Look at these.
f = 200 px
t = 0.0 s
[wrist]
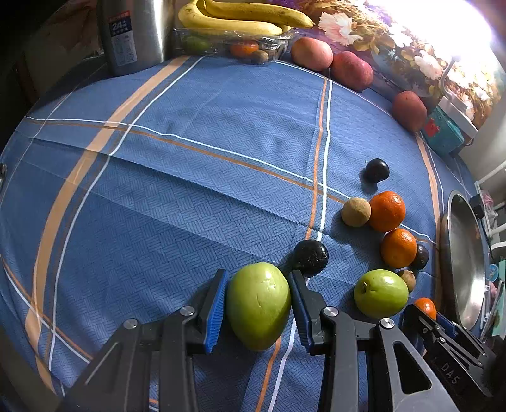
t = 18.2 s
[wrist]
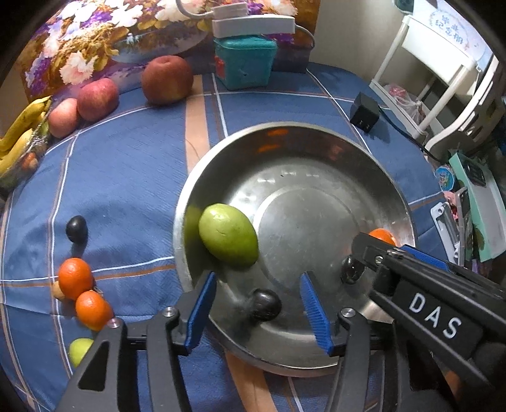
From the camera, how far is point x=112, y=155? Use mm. 174
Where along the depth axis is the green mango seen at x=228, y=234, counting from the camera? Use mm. 128
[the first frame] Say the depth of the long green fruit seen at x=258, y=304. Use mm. 87
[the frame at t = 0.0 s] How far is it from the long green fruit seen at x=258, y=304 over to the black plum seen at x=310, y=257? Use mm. 52
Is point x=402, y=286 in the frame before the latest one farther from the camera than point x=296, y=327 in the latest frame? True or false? false
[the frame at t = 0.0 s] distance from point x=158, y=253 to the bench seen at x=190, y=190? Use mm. 51
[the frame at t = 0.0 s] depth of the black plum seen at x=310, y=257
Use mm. 122
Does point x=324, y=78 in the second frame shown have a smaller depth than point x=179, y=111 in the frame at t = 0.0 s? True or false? false
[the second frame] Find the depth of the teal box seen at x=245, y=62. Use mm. 197
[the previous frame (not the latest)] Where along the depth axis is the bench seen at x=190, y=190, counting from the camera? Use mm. 138
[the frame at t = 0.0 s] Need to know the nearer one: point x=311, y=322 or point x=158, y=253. point x=311, y=322
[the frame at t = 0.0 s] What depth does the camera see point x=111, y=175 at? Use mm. 130
